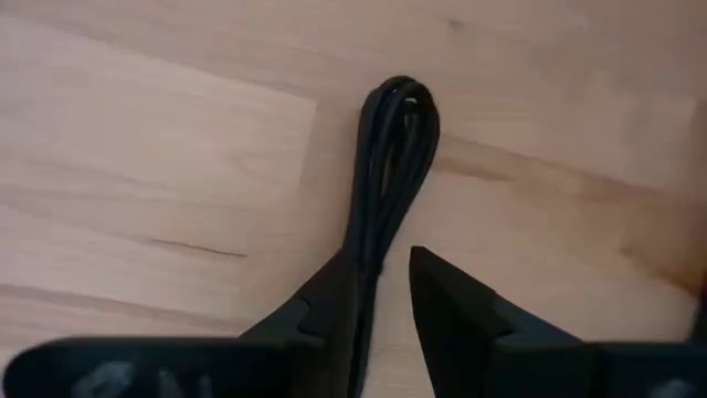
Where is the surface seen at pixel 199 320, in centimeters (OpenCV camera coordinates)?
(-6.2, 4.8, 14.1)

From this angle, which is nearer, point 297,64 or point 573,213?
point 297,64

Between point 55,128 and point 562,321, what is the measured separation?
0.23 metres

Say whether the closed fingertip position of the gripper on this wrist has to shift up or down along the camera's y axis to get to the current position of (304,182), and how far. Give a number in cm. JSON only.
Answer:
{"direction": "up", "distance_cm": 2.5}

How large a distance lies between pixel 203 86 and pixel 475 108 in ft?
0.36

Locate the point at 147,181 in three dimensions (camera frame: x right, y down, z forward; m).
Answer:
(-0.078, -0.007, 0.133)

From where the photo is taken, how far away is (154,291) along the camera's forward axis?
0.14 m

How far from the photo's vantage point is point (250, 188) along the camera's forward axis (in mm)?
139

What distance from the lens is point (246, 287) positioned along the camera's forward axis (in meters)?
0.14

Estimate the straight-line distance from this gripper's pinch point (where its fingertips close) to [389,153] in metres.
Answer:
0.04

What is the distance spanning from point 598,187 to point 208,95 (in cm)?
17.5

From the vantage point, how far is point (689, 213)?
17.4cm

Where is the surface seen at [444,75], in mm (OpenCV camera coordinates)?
(37, -52, 148)

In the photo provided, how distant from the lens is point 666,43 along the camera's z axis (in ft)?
0.54

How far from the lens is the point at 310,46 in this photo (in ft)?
0.45

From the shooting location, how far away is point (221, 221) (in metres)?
0.14

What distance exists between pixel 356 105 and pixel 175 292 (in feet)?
0.34

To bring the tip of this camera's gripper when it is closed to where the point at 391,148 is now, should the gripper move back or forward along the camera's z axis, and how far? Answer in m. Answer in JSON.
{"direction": "forward", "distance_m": 0.025}

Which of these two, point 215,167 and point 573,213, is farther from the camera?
point 573,213

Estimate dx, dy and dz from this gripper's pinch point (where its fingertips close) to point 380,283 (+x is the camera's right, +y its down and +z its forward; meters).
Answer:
(0.000, 0.017, 0.042)

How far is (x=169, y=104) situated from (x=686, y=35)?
0.753 feet

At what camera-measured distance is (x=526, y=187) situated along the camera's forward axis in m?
0.16

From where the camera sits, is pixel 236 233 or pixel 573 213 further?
pixel 573 213

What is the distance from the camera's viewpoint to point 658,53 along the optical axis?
16.4cm

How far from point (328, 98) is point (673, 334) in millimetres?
208
